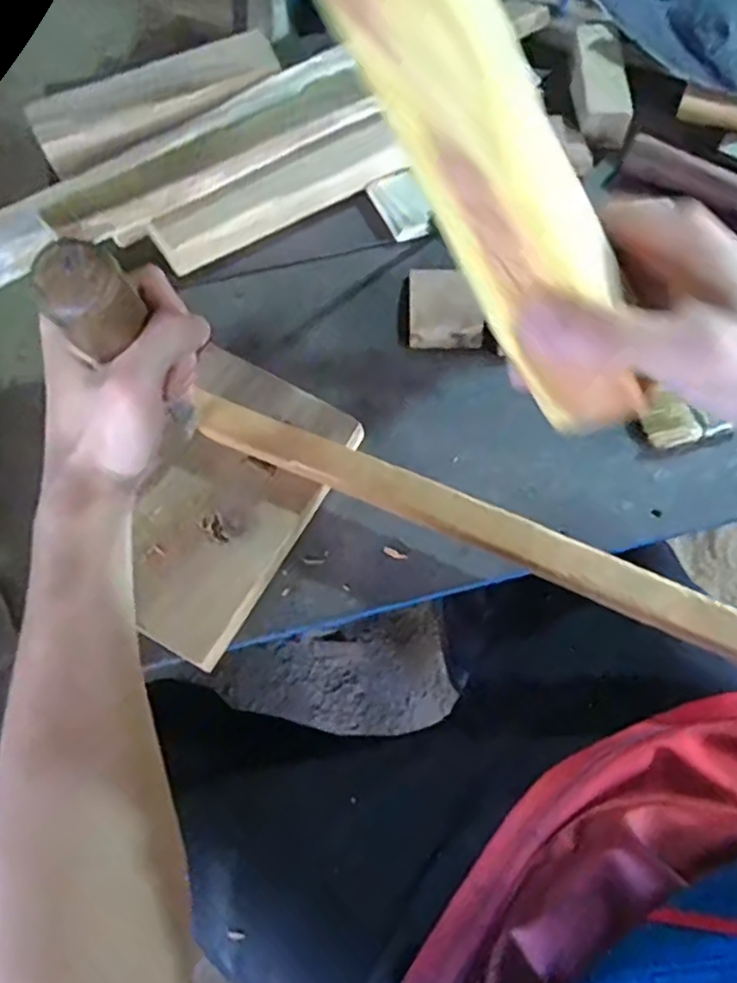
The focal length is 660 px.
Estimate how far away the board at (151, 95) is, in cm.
62.4
